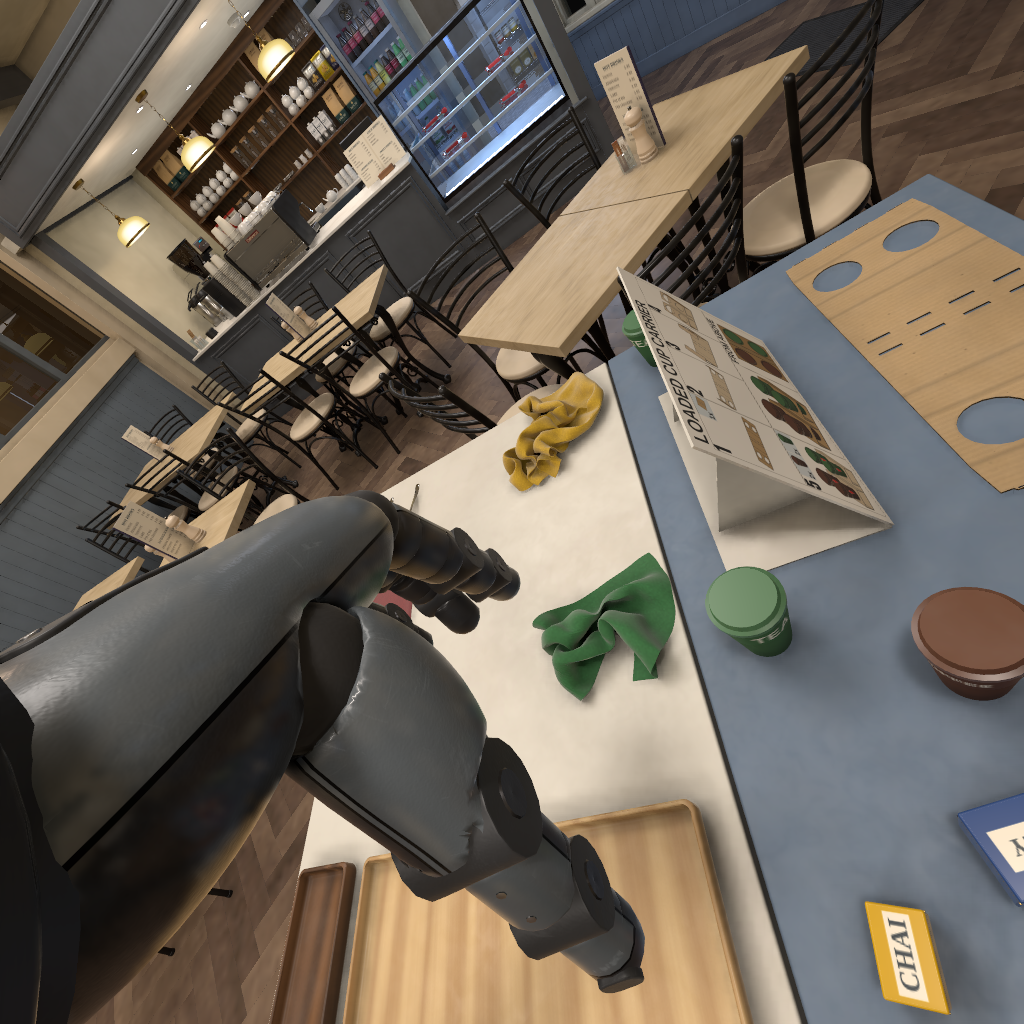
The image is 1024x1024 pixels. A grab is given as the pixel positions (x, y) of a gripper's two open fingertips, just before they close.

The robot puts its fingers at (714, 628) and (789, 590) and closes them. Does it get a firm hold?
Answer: Yes

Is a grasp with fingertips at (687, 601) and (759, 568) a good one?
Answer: No

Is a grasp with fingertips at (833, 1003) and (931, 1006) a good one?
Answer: No

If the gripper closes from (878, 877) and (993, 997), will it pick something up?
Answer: No

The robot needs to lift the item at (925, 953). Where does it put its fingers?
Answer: [[861, 944], [957, 963]]

